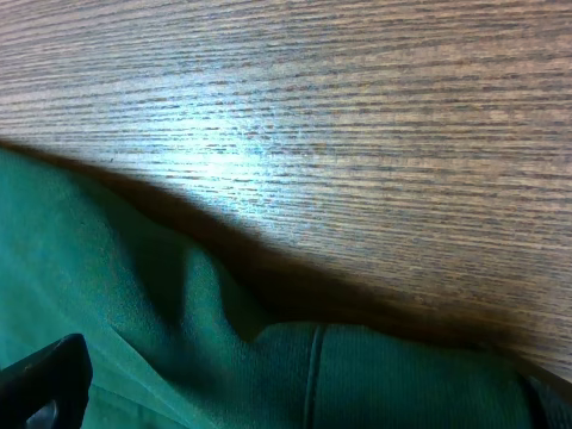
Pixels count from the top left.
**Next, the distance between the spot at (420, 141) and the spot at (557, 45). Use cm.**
~3.5 cm

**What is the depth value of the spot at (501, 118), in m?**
~0.092 m

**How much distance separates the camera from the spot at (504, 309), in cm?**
~9.6 cm

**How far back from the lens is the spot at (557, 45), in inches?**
~3.4 in

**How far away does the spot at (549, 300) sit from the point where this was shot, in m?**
~0.091 m

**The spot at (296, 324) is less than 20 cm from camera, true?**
yes

